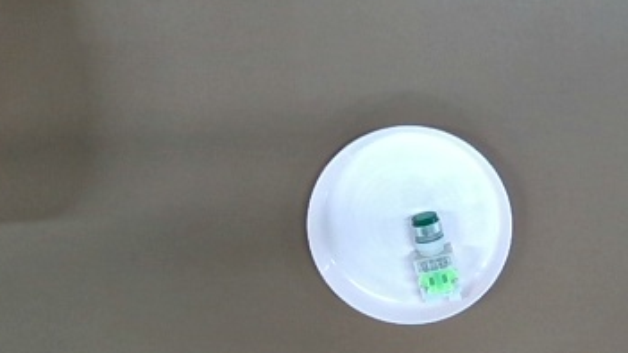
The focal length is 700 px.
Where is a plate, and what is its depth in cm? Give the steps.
Position in the image: (405, 171)
Opposite edges: (308, 224), (510, 224)
Size in the image = 510 - 308 = 202 px
Physical size ≈ 18.3 cm
Depth = focal length × physical size / size in the image = 700 × 18.3 / 202 = 63.4 cm
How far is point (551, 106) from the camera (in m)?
0.623
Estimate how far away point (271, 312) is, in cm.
66.1
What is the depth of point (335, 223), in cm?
63.7
